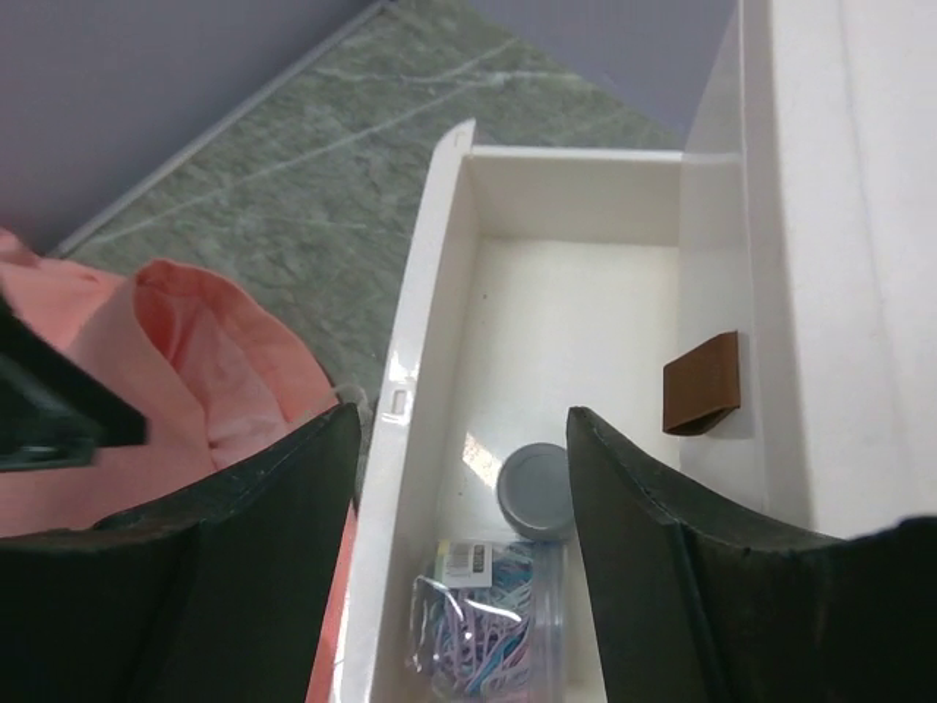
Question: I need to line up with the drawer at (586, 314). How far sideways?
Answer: right by 59 mm

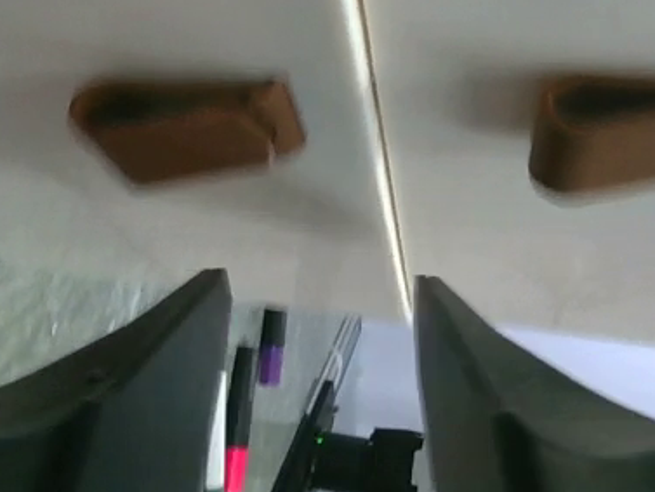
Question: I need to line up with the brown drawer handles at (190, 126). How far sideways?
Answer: left by 21 mm

